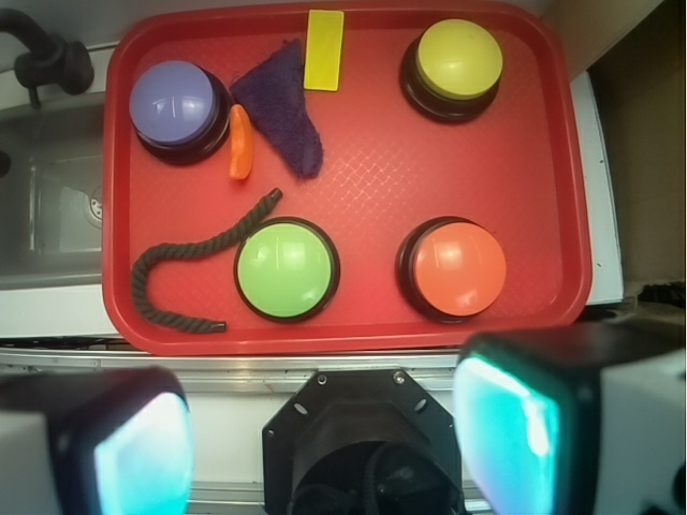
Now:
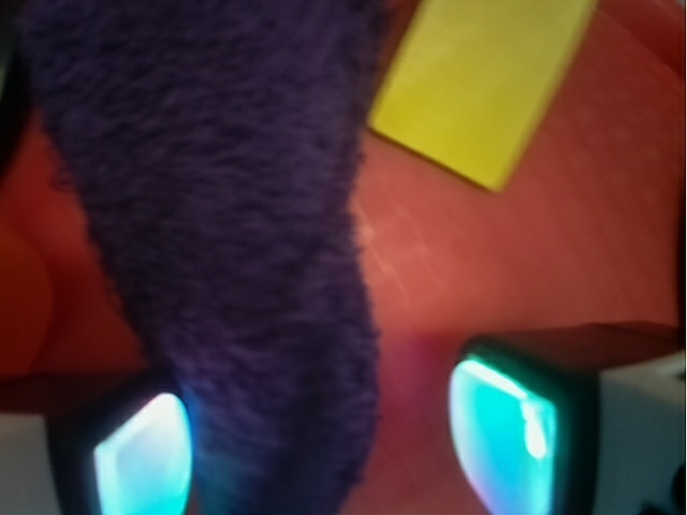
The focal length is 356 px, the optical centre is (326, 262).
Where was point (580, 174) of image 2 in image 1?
[370, 75]
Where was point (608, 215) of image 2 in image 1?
[382, 82]
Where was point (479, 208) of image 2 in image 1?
[344, 93]
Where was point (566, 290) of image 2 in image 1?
[374, 105]
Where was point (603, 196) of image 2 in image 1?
[380, 78]
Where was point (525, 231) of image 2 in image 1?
[358, 94]
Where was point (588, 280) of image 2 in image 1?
[381, 100]
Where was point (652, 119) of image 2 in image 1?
[392, 49]
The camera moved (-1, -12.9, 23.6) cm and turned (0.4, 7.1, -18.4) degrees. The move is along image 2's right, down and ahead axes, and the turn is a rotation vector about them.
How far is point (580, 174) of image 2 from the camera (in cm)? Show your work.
In image 1: (370, 75)
Lens distortion: too large to triangulate
Depth by eye ≈ 8.3 cm
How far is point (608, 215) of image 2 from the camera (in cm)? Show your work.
In image 1: (382, 82)
Lens distortion: too large to triangulate
Depth by eye ≈ 8.4 cm
